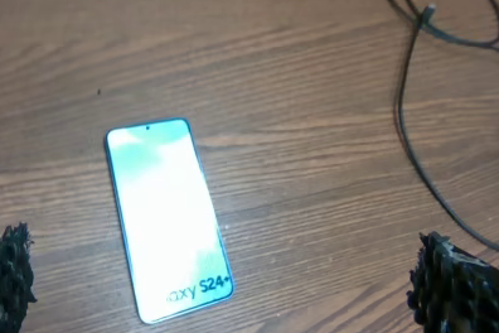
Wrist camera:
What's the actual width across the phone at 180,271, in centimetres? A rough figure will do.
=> roughly 8 centimetres
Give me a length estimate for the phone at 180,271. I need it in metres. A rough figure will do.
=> Roughly 0.16 metres.
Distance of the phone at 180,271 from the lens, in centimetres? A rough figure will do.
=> Depth: 32 centimetres.
